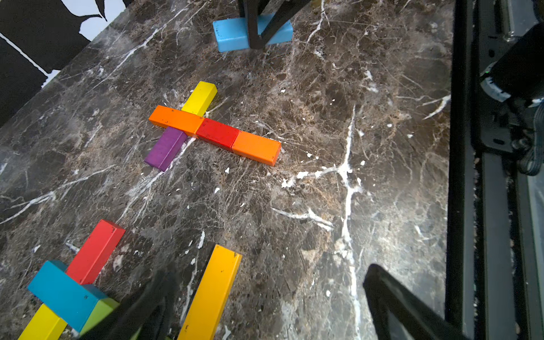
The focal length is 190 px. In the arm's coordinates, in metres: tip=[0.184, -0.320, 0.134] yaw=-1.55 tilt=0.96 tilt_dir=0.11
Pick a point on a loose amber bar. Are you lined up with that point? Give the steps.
Loose amber bar: at (210, 291)
Where the gripper would land if lowered vertically: (281, 273)
Error right in the image: about -0.070 m
Error up in the image: about -0.016 m
Image right, in the arm's axes = (cos(yaw), sin(yaw)) = (cos(-1.55), sin(-1.55)) = (0.021, -1.000)
Image up, in the arm's axes = (-sin(yaw), cos(yaw)) = (1.000, 0.021)
Move = error right * image right + error up * image up = -0.070 * (0.021, -1.000) + (-0.016) * (1.000, 0.021) = (-0.017, 0.070) m
New position = tip + move = (0.184, -0.320) + (-0.017, 0.070) = (0.167, -0.250) m
Length of the move = sqrt((-0.017)^2 + 0.070^2) = 0.072 m
Lined up (within 0.02 m)? 0.072 >= 0.02, so no
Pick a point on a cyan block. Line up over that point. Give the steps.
Cyan block: at (63, 294)
Where the gripper would land if lowered vertically: (281, 273)
Error right in the image: about -0.234 m
Error up in the image: about -0.020 m
Image right, in the arm's axes = (cos(yaw), sin(yaw)) = (cos(-1.55), sin(-1.55)) = (0.021, -1.000)
Image up, in the arm's axes = (-sin(yaw), cos(yaw)) = (1.000, 0.021)
Move = error right * image right + error up * image up = -0.234 * (0.021, -1.000) + (-0.020) * (1.000, 0.021) = (-0.025, 0.234) m
New position = tip + move = (0.184, -0.320) + (-0.025, 0.234) = (0.159, -0.086) m
Length of the move = sqrt((-0.025)^2 + 0.234^2) = 0.235 m
Lined up to begin with (within 0.02 m)? 0.235 >= 0.02, so no
